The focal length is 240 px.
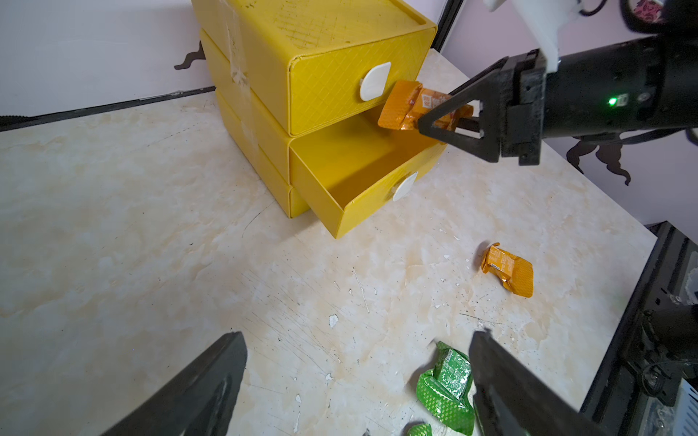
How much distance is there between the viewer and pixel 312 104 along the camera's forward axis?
219 mm

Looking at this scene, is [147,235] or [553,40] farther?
[147,235]

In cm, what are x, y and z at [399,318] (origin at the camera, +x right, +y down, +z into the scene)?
(6.3, 13.5, 32.1)

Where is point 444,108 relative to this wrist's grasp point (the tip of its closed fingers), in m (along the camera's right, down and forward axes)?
(0.084, -0.137, 0.129)

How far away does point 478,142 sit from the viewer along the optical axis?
21.4cm

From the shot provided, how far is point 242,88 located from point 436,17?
76.0 cm

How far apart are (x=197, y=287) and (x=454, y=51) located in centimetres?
91.8

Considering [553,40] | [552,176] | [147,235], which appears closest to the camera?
[553,40]

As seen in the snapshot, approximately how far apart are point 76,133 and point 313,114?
1.261 ft

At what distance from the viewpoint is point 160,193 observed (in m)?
0.336

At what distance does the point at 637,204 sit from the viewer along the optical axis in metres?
0.597

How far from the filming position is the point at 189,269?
296mm

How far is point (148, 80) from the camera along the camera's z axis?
1.392 ft

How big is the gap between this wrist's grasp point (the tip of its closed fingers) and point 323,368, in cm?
21.7

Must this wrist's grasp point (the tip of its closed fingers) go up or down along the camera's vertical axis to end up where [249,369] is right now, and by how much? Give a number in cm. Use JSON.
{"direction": "down", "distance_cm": 11.1}

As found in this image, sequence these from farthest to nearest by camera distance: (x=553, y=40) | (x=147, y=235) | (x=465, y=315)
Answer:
(x=465, y=315)
(x=147, y=235)
(x=553, y=40)

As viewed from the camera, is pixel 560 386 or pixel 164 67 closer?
pixel 560 386

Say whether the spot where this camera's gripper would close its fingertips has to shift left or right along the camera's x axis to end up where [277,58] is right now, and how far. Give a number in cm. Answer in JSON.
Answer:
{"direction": "left", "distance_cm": 5.5}

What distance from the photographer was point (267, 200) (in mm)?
367

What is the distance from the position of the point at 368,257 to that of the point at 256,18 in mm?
281

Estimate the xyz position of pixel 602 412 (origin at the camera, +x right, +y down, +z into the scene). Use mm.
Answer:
(321, 246, 313)

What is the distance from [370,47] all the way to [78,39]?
439 millimetres

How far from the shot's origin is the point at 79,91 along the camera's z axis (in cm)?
38.1

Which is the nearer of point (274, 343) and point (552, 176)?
point (274, 343)

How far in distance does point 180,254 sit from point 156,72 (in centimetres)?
32.8

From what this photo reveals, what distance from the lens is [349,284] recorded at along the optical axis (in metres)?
0.329

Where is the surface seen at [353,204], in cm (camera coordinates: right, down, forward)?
(0.2, -0.3, 22.2)
